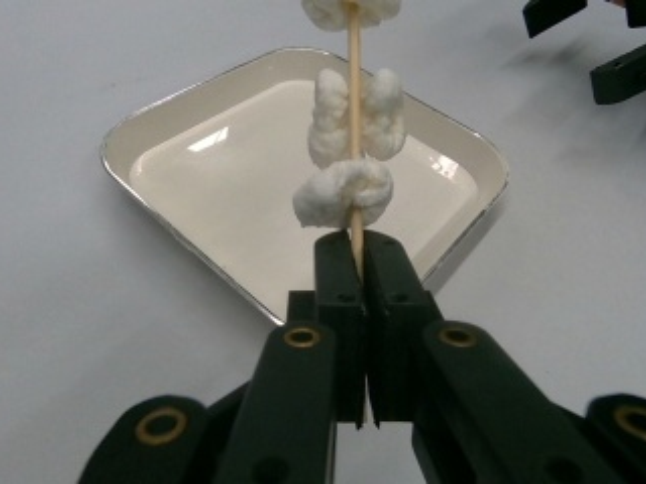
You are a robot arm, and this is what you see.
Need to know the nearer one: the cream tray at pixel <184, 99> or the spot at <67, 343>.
The spot at <67, 343> is closer to the camera.
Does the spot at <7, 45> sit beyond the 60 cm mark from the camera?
No.
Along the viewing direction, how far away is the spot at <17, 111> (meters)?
Roughly 0.220 m.
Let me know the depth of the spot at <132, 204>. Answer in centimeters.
The spot at <132, 204> sits about 19.2 cm away.
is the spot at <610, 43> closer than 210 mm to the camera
No.
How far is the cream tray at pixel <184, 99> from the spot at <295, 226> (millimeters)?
Just about 89 mm.
